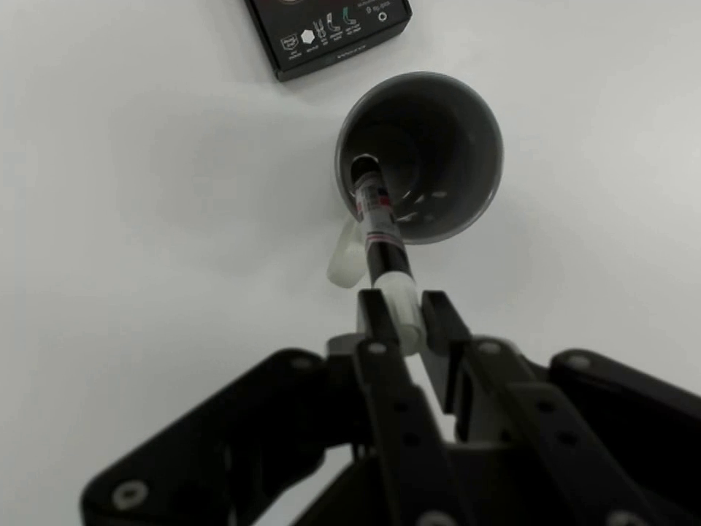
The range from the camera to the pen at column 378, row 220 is 219 mm.
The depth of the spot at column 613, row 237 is 422 mm.
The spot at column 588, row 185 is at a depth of 413 mm.
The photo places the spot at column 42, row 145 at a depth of 363 mm.
